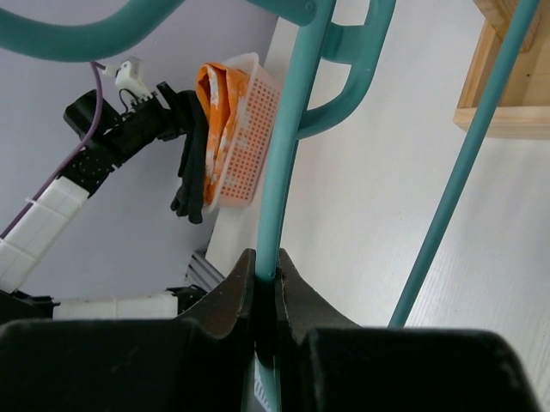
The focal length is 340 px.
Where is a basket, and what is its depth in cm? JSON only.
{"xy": [256, 112], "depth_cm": 69.3}
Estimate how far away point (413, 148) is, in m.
0.457
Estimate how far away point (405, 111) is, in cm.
48.3
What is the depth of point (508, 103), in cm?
36.5
